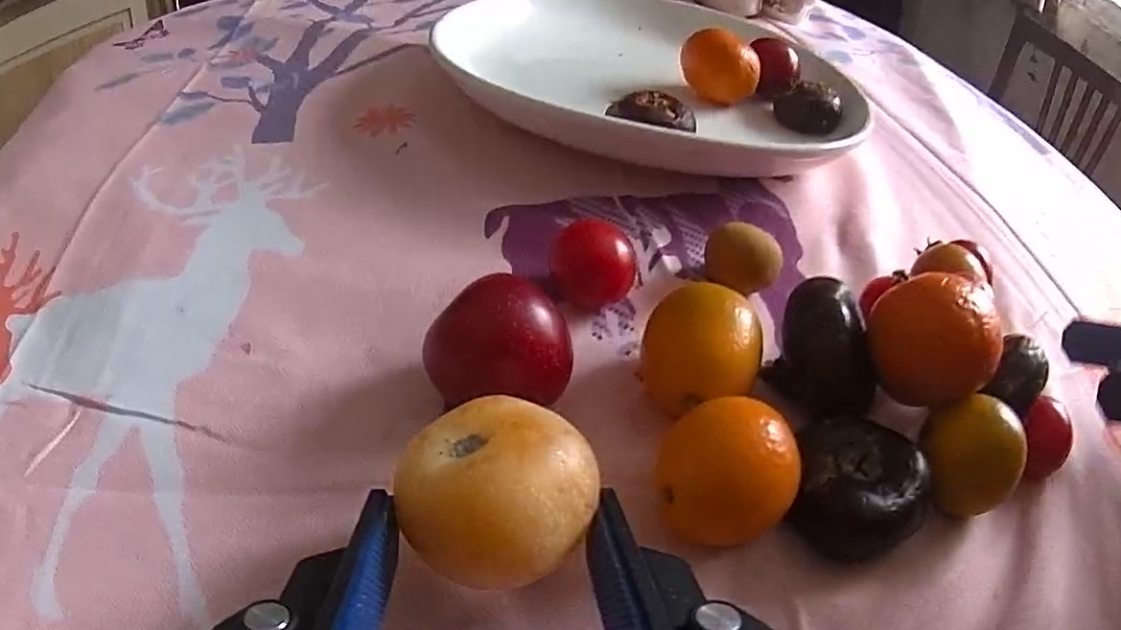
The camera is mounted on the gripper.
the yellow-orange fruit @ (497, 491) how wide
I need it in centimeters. Close to 4.0 centimeters.
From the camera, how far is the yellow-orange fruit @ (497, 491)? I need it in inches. The yellow-orange fruit @ (497, 491) sits about 4.1 inches away.
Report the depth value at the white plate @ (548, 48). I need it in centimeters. It's about 34.1 centimeters away.
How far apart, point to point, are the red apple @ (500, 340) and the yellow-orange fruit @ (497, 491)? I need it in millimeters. Best guess: 48 millimeters.
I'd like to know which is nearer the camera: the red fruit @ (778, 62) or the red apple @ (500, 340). The red apple is closer to the camera.
